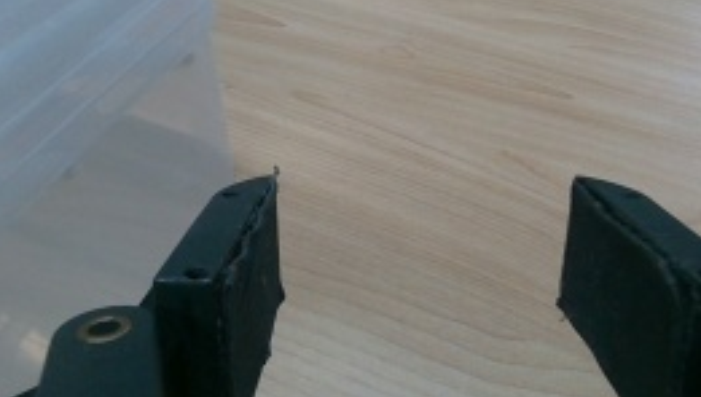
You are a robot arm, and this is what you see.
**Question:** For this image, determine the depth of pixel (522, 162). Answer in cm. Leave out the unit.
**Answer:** 28.4

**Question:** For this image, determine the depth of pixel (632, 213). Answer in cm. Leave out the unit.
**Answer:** 8.6

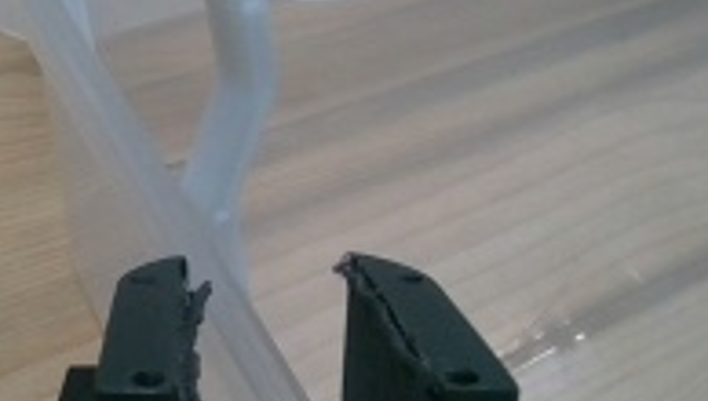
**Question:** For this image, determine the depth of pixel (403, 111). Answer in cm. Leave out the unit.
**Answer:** 28.0

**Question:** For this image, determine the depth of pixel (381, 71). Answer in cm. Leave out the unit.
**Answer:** 29.1

